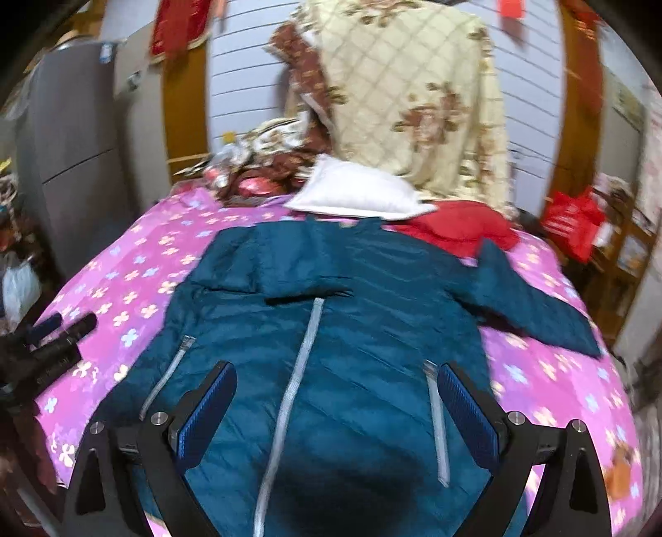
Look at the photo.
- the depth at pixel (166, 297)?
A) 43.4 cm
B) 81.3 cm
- A
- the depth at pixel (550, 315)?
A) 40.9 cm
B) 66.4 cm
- A
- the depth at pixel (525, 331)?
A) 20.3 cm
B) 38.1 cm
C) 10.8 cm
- B
